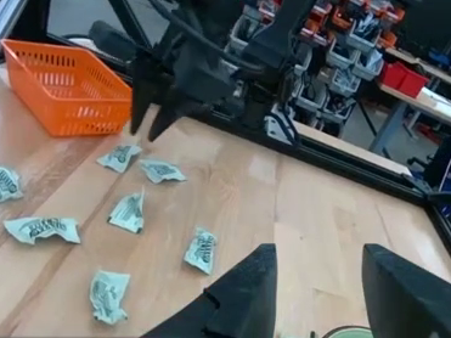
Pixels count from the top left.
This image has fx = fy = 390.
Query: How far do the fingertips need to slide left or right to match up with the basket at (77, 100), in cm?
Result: Left by 24.0 centimetres
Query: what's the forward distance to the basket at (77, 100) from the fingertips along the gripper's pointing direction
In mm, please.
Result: 350 millimetres
